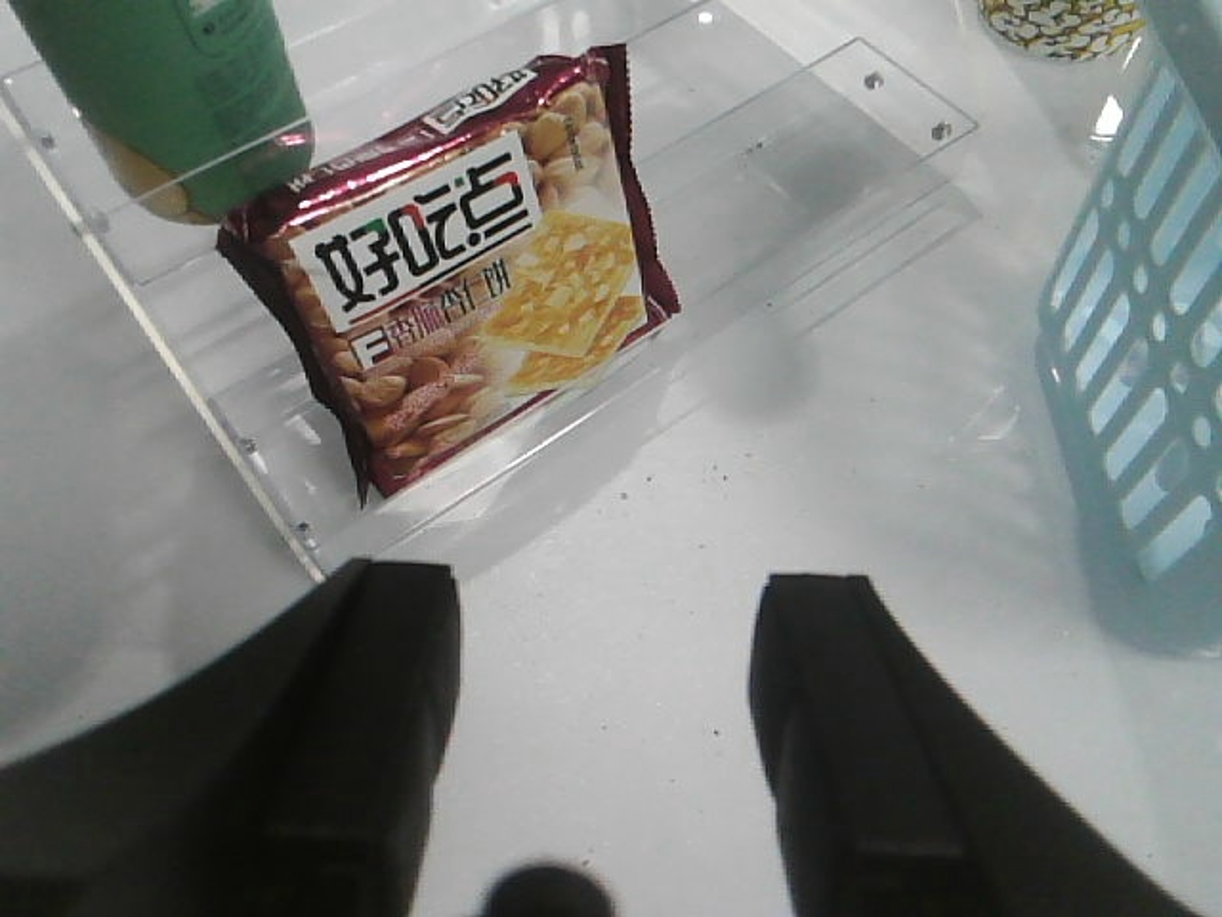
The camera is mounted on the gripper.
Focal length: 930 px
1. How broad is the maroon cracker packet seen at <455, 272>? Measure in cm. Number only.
13.5
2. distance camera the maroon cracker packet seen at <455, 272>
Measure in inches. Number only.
12.1
